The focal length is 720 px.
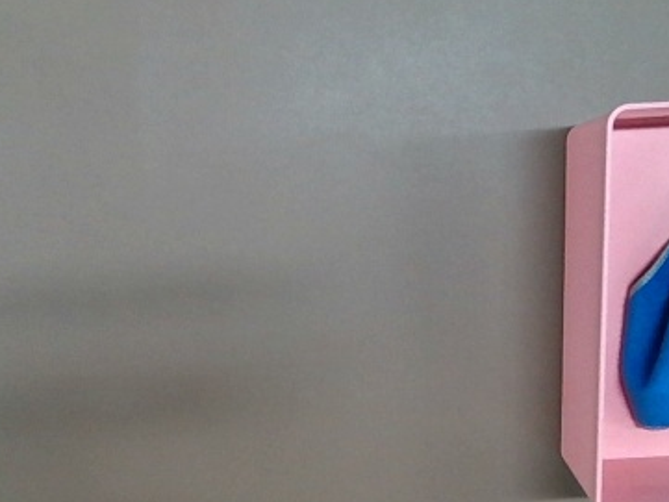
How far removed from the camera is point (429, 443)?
657 mm

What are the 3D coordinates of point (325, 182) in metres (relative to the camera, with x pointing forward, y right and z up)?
(0.624, -0.009, 0.058)

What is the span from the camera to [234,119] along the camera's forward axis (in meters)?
0.613

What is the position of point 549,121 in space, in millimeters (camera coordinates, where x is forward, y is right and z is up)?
(631, 180, 108)

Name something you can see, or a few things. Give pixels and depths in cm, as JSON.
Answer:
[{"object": "pink bin", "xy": [582, 321], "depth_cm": 59.7}]

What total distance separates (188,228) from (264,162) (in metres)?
0.087

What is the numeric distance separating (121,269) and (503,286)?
1.103ft

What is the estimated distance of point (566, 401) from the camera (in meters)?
0.647

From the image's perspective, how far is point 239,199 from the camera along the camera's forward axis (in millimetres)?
620

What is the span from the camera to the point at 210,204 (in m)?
0.619

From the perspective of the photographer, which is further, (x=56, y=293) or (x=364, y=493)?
(x=364, y=493)

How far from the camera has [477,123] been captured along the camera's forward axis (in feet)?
2.058

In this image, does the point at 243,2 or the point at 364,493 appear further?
the point at 364,493

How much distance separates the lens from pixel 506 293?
64.6 cm

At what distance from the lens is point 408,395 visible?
650 millimetres

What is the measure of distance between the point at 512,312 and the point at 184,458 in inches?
12.82

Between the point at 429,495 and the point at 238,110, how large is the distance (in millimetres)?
389
